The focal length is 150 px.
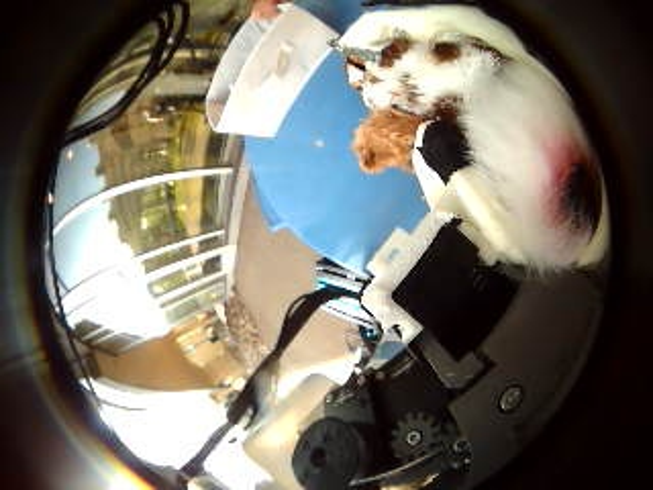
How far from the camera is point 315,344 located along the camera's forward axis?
2.094m

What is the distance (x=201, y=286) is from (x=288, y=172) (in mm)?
3839

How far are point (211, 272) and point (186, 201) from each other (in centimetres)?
186.6

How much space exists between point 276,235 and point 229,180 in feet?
3.216

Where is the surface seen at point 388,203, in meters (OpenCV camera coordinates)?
(0.115, -0.068, 0.257)

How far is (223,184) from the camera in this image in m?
1.749

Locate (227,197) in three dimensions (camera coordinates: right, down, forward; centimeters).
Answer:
(-129.3, -59.9, 183.5)

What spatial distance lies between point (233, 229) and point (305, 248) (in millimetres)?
1488

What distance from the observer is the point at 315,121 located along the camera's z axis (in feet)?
0.941

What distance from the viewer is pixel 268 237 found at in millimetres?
1943

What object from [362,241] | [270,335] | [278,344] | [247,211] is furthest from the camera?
[270,335]

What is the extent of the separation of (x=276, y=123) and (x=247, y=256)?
2554mm

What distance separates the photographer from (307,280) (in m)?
1.711

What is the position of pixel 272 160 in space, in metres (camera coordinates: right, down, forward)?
(-0.147, -0.234, 0.402)

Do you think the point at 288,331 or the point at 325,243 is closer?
the point at 288,331

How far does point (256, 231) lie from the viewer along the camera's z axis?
82.57 inches

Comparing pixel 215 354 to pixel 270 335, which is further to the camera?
pixel 215 354

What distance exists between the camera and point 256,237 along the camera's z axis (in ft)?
7.049

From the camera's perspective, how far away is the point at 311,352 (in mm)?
2261

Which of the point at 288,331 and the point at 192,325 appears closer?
the point at 288,331

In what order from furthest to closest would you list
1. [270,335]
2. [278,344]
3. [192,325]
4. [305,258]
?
[192,325] > [270,335] > [305,258] > [278,344]

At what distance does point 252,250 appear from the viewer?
233.9 centimetres

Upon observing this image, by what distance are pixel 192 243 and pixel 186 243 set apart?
21.6 centimetres
